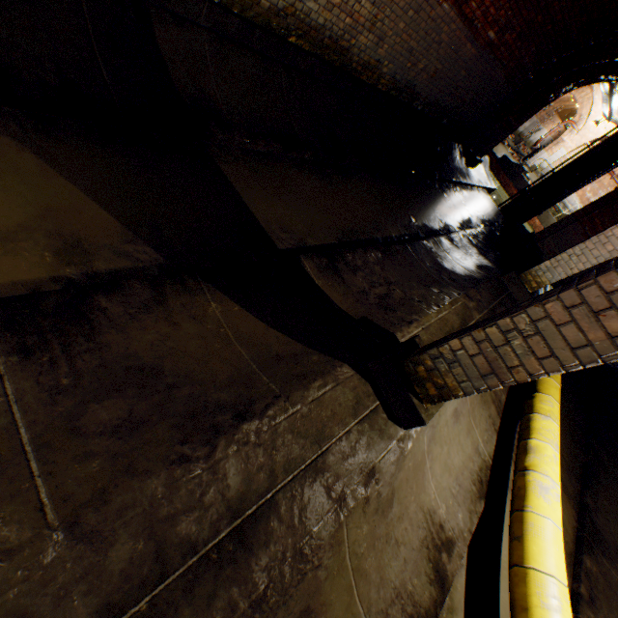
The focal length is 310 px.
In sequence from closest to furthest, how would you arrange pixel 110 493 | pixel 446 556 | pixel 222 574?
pixel 110 493, pixel 222 574, pixel 446 556

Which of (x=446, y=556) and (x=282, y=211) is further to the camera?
(x=282, y=211)

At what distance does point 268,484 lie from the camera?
1.79 metres

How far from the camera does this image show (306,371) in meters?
2.39

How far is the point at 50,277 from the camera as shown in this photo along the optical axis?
6.68ft

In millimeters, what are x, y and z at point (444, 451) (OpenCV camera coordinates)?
(1412, 1482, 3215)

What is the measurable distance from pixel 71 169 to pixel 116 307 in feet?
4.30

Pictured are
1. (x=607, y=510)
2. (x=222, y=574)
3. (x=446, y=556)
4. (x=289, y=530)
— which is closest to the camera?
(x=222, y=574)

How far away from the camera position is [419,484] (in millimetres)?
2787

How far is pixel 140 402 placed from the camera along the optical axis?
1.78 meters

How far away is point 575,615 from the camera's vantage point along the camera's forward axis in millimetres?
3508

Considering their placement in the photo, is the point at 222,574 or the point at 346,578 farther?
the point at 346,578

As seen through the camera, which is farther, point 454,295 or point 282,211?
point 454,295

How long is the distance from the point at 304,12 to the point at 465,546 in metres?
6.65

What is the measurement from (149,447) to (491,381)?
2193mm

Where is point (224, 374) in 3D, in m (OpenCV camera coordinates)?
(-0.58, 0.45, 2.13)

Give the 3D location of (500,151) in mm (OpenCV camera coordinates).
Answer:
(13036, -10738, 21016)

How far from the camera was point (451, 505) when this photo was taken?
10.0 ft

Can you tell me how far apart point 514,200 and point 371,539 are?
15.2 metres

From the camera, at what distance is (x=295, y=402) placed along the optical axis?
2141mm

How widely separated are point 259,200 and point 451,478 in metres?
3.69

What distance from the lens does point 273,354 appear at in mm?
2434

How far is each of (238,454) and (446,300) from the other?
11.8ft
